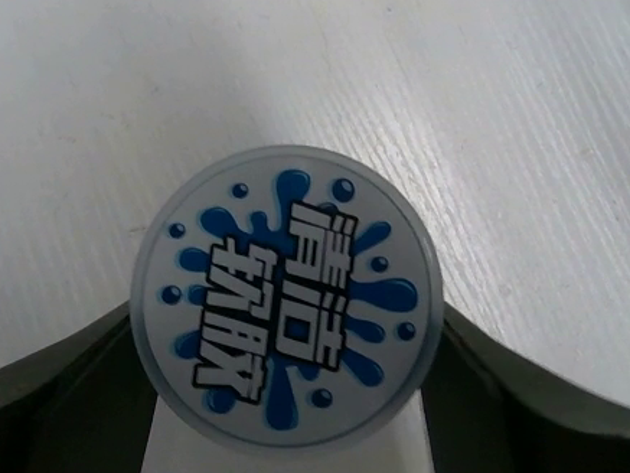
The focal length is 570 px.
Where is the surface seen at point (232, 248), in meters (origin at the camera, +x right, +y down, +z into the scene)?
(-0.016, 0.002, 0.112)

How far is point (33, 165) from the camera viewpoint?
18.7 centimetres

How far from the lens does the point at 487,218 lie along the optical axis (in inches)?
7.36

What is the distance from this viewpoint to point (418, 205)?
0.187 m

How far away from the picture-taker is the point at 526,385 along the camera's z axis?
0.086 m

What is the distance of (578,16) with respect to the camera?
197 millimetres

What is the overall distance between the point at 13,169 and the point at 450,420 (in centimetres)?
16.0

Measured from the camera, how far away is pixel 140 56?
193 millimetres

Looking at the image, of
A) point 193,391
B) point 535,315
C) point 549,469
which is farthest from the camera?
point 535,315

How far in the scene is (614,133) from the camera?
0.627ft

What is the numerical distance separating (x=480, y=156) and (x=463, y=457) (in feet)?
0.380

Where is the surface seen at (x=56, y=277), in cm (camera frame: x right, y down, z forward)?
(-8.4, 1.3, 18.3)

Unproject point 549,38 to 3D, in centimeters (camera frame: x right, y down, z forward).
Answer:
(8.2, -6.9, 19.5)

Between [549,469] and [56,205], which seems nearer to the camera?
[549,469]

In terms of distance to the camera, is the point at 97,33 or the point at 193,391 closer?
the point at 193,391

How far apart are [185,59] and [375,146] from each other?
0.071m

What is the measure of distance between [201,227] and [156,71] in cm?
10.2

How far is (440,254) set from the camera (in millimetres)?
185

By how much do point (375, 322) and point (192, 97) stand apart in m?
0.116

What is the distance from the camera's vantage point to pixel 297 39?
0.638 feet

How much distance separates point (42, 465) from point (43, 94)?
0.148 meters

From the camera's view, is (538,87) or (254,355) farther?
(538,87)

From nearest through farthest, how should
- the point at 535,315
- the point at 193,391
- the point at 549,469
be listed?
1. the point at 549,469
2. the point at 193,391
3. the point at 535,315
